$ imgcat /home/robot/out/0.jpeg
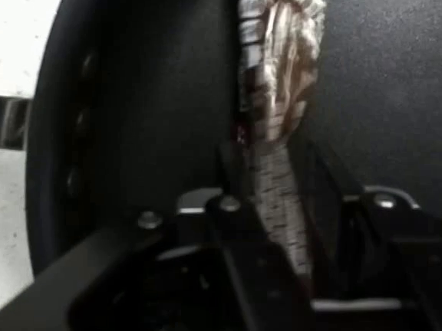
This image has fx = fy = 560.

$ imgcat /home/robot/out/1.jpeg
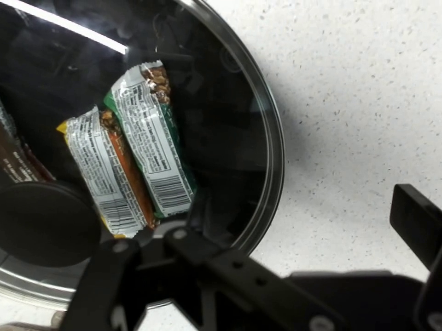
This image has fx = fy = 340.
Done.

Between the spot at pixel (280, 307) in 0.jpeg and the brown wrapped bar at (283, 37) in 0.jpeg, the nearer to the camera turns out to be the spot at pixel (280, 307) in 0.jpeg.
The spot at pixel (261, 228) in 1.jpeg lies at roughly 0.257 m from the camera.
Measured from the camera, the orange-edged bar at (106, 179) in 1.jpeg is 0.272 m away.
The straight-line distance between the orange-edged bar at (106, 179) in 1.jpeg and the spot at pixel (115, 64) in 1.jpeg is 0.089 m.
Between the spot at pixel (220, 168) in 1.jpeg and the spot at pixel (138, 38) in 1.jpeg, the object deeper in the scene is the spot at pixel (220, 168) in 1.jpeg.
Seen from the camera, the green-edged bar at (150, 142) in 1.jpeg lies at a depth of 0.256 m.
